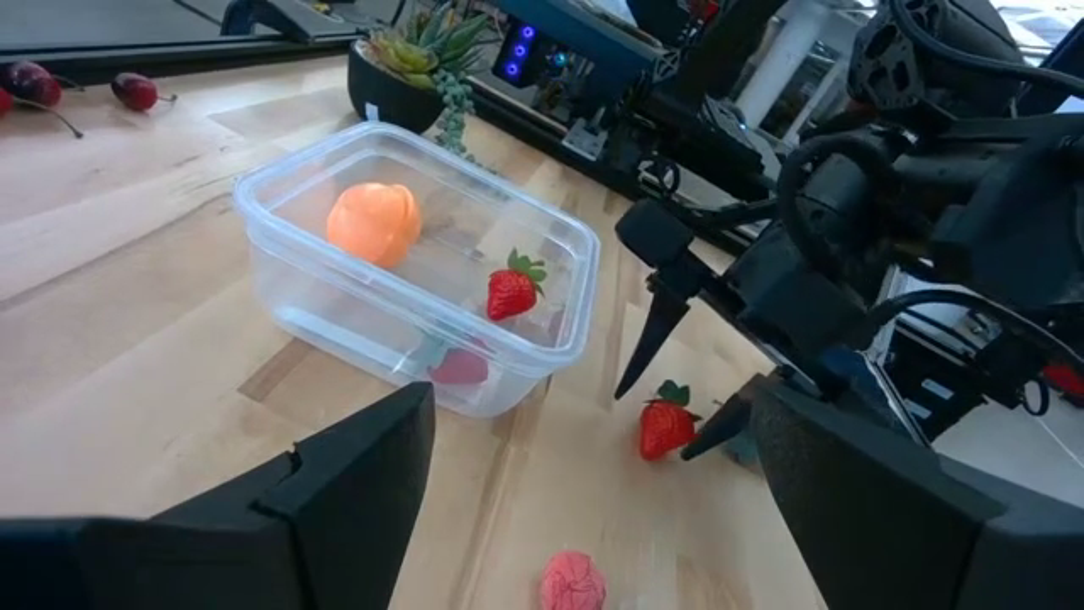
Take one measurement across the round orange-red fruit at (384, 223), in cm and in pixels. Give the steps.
Real size ≈ 5.1 cm
Opposite edges: (337, 200), (417, 240)
Size in pixels = √((417 - 337)² + (240 - 200)²) = 89 px
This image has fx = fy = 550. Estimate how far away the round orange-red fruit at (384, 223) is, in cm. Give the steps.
Depth = focal length · real size / size in pixels = 550 · 5.1 / 89 = 31.5 cm
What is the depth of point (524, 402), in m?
0.310
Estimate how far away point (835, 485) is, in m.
0.081
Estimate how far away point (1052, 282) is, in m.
0.210
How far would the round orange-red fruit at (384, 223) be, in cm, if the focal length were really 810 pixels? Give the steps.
Depth = focal length · real size / size in pixels = 810 · 5.1 / 89 = 46.4 cm
